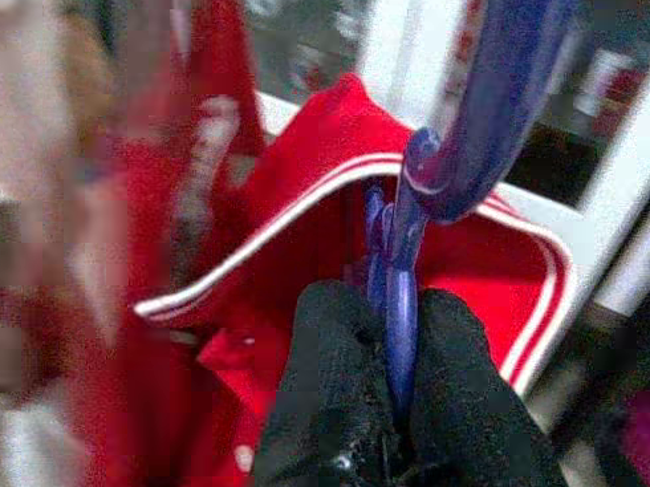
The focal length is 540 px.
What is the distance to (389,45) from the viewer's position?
0.848m

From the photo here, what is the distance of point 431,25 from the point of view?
806 millimetres

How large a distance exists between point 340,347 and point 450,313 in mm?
19

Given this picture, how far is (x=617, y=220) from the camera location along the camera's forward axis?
0.832m

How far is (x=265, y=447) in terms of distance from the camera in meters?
0.061

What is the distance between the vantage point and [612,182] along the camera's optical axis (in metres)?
0.811

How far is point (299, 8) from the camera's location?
0.962 metres

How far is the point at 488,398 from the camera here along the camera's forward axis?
62 millimetres

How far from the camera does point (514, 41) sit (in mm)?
57

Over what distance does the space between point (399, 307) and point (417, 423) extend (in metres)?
0.018

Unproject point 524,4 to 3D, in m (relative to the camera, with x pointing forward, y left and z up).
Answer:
(0.056, -0.021, 0.025)

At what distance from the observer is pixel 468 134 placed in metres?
0.057

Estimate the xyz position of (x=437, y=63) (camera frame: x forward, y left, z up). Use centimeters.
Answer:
(82.4, -17.1, 27.5)

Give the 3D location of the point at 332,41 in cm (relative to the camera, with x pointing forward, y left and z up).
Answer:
(95.8, -1.3, 35.6)

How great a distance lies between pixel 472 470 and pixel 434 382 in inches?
0.50

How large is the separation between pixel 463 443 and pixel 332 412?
0.049 ft

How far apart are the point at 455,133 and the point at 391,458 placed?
0.038 metres
